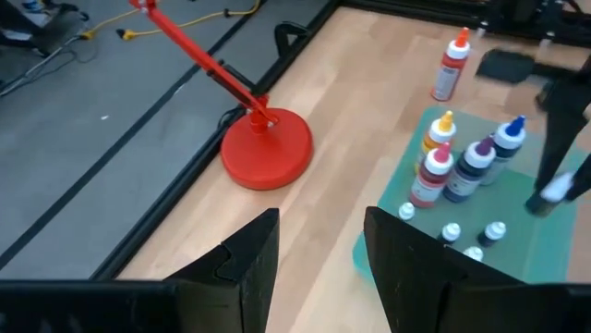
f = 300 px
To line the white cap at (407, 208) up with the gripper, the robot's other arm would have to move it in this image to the left.
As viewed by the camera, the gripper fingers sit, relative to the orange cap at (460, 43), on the left.
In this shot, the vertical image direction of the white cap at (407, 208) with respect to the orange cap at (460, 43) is down.
